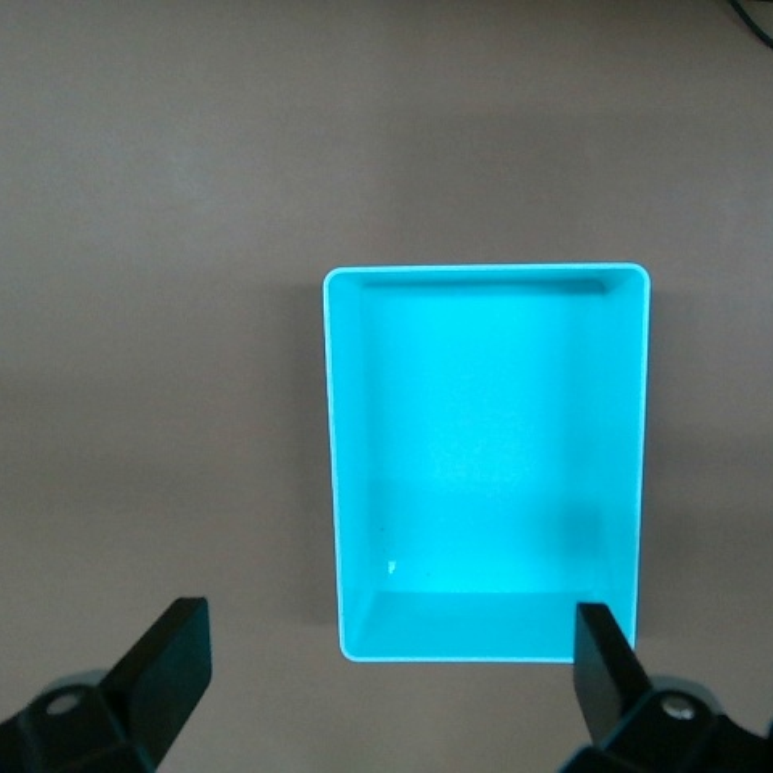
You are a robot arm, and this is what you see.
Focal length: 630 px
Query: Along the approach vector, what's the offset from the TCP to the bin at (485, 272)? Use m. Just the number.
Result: 0.345
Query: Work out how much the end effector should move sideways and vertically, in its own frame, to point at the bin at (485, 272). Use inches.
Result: 2.0 right; 4.4 up
